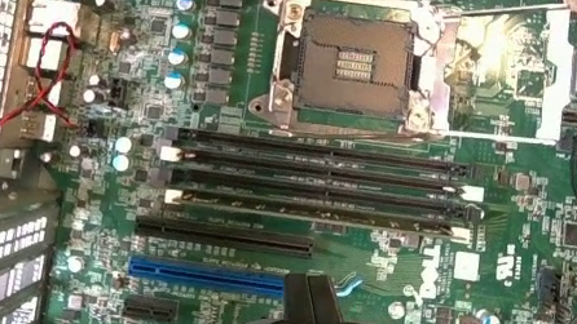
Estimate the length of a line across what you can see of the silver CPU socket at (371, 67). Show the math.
Physical size ≈ 8.4 cm
Opposite edges: (274, 57), (438, 74)
Apparent size = √((438 - 274)² + (74 - 57)²) = 165 px
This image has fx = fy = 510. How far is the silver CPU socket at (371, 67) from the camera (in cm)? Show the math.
Depth = focal length × physical size / apparent size = 510 × 8.4 / 165 = 26.0 cm
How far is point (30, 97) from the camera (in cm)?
25.5
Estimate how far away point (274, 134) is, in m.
0.265
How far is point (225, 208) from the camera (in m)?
0.240
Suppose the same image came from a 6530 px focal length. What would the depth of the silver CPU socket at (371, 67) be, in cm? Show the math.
Depth = focal length × physical size / apparent size = 6530 × 8.4 / 165 = 332.4 cm
